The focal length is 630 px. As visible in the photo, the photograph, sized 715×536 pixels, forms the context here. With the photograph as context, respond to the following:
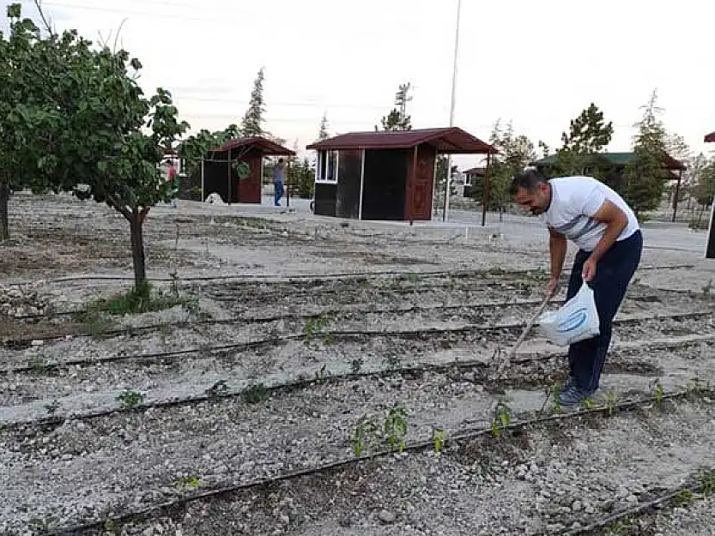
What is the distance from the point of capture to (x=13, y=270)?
7.78 meters

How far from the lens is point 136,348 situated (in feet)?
15.7

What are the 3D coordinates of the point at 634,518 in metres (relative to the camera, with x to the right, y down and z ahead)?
(1.23, 1.11, 2.83)

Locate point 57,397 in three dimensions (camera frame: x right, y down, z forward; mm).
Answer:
(-1861, 805, 3831)

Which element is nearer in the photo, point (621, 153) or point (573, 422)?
point (573, 422)

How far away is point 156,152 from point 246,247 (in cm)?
588

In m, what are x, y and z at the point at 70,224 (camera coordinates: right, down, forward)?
(-6.45, -0.98, 13.88)

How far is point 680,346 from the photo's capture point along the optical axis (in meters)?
5.49

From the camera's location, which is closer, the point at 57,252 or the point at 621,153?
the point at 57,252

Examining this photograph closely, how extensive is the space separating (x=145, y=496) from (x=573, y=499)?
1.98 metres

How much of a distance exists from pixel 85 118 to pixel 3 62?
7.12 feet

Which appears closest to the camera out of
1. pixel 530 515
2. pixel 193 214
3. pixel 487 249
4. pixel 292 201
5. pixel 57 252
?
pixel 530 515

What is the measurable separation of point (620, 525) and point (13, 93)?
5603 millimetres

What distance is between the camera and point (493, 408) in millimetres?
3970

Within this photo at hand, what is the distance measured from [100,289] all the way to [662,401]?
5461mm

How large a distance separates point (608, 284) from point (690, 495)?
1208 millimetres

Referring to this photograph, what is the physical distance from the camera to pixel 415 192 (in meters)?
17.9

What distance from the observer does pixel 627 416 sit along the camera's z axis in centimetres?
391

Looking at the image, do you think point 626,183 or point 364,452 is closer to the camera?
point 364,452

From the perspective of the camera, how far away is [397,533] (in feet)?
8.75

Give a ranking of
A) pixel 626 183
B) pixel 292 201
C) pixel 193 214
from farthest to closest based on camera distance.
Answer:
1. pixel 292 201
2. pixel 626 183
3. pixel 193 214

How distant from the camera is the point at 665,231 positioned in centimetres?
1947

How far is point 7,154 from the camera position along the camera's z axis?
19.8 ft
